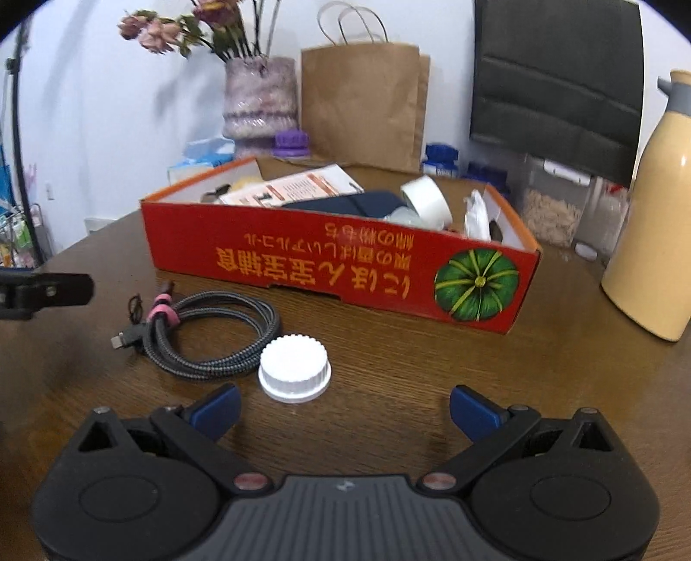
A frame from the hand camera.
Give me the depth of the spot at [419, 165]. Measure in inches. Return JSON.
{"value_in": 18.9}
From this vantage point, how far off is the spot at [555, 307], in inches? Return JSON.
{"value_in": 10.5}
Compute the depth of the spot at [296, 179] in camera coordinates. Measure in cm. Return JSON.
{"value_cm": 30.9}
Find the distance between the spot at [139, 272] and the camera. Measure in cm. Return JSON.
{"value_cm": 27.8}
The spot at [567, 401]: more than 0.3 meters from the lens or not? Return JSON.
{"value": false}
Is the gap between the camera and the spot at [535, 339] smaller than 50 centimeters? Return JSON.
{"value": true}
